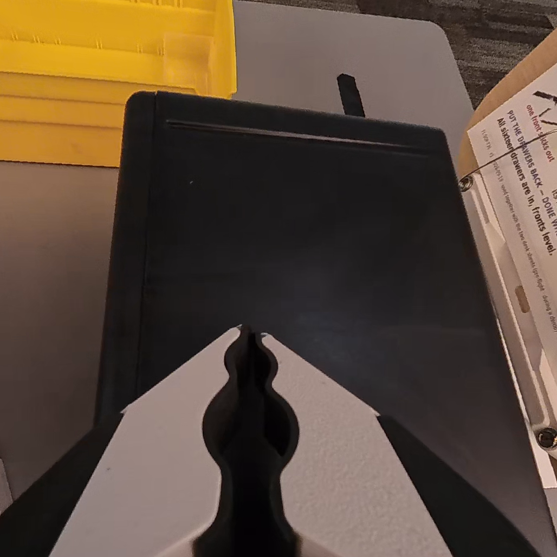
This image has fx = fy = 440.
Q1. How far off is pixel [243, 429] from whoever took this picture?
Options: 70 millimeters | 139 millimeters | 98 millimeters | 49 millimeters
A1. 139 millimeters

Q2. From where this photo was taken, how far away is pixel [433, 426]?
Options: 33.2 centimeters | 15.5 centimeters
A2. 15.5 centimeters

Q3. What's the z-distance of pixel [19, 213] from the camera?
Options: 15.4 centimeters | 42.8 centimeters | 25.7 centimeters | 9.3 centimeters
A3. 42.8 centimeters

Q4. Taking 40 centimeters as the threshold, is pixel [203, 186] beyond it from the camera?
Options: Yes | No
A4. No

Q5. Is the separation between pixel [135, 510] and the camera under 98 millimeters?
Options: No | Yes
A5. Yes

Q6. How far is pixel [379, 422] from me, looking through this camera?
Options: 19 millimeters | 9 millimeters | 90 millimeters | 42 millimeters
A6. 90 millimeters

